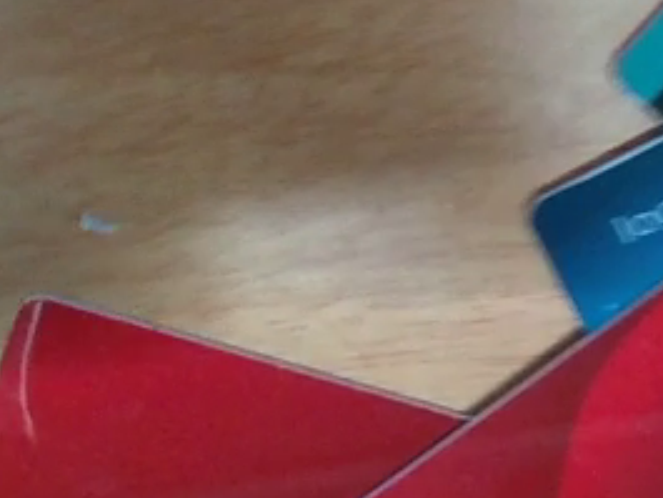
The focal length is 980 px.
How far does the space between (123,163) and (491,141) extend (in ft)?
0.129

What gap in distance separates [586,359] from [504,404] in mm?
12

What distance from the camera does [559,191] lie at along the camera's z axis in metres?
0.111

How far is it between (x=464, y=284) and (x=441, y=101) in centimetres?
2.4

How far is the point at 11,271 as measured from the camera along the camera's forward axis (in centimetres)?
11.2

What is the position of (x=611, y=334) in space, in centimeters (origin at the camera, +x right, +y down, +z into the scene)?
(3.6, 1.1, 12.2)

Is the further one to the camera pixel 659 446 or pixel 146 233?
pixel 659 446

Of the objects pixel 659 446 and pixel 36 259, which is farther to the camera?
pixel 659 446

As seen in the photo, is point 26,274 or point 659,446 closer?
point 26,274

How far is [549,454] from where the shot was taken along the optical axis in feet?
0.434

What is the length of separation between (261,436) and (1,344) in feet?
0.109

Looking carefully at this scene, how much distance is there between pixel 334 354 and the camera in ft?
0.397

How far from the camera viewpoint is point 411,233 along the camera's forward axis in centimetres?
11.2

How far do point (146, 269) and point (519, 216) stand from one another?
1.68 inches

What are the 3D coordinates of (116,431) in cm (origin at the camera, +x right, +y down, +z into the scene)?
(-2.6, 2.2, 12.5)

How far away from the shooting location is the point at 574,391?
0.127m

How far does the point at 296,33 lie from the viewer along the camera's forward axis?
0.326 ft

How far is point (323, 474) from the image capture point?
131 mm

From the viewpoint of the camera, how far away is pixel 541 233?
113 mm

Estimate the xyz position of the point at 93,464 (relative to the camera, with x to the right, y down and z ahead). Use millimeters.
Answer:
(-29, 27, 127)
